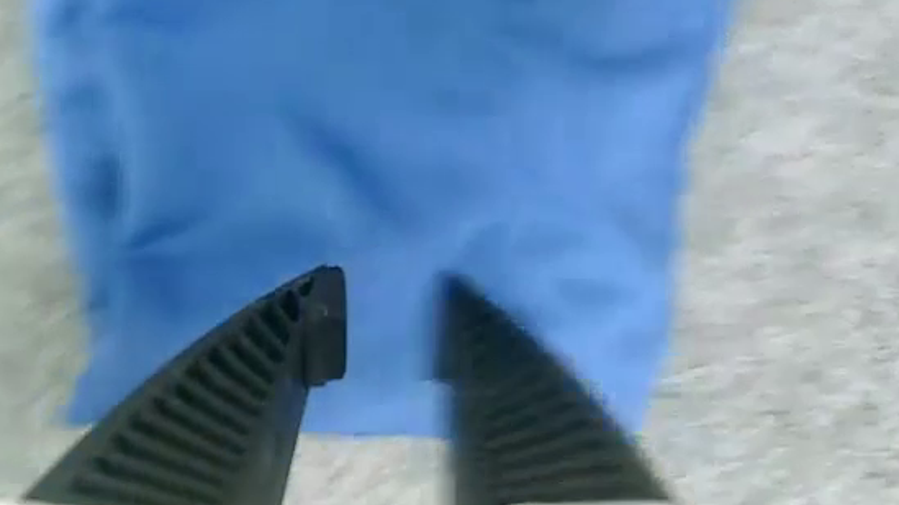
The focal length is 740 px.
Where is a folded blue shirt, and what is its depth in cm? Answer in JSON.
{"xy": [380, 86], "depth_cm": 18.6}
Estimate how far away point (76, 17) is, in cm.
17.6
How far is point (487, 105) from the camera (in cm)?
18.7
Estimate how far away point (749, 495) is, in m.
0.246
